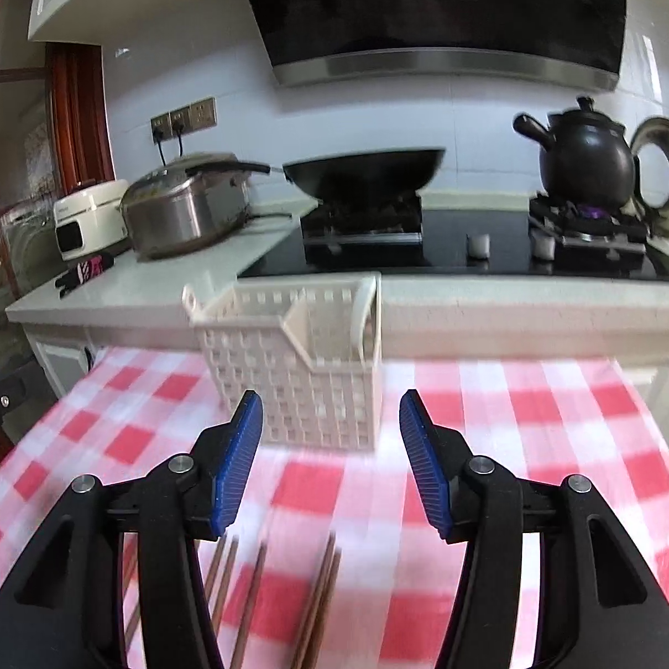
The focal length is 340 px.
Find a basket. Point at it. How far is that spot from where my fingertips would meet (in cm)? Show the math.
Where the fingertips would meet: at (332, 410), depth: about 12.9 cm
Basket: at (251, 336), depth: about 25.6 cm
Ahead = object depth - fingertip depth = 25.6 - 12.9 = 12.7 cm
Right of the fingertips: about -6.0 cm
Down from the fingertips: about -2.1 cm
Distance = sqrt(ahead^2 + right^2 + down^2) = sqrt(12.7^2 + (-6.0)^2 + (-2.1)^2) = 14.2 cm
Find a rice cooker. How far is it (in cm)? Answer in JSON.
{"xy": [89, 224], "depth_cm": 74.0}
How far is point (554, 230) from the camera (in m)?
0.52
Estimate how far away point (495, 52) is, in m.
0.54
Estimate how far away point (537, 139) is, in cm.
46.6
